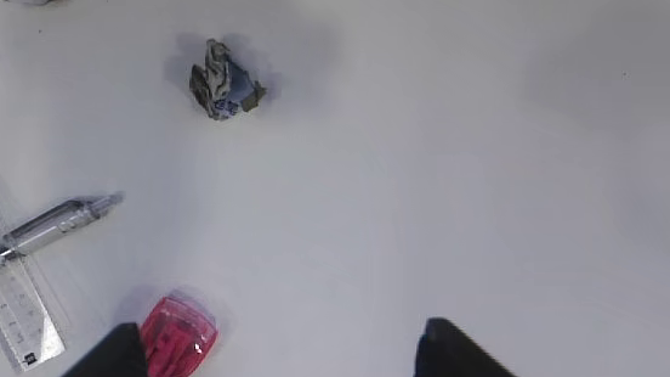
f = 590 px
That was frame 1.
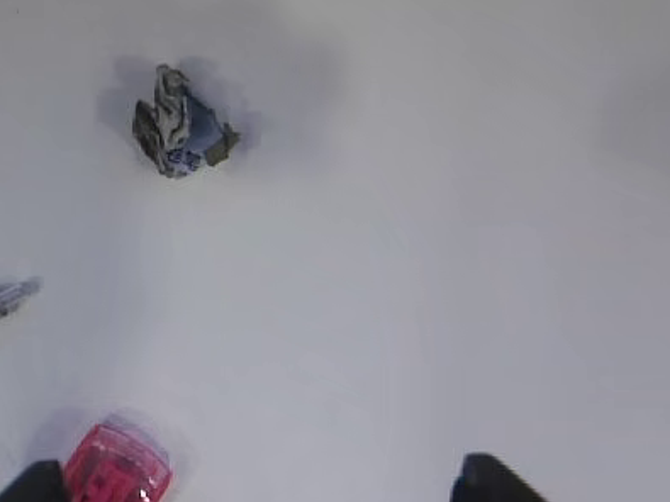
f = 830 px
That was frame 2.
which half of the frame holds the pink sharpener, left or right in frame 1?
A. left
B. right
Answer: A
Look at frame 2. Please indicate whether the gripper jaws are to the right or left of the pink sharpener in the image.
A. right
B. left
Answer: A
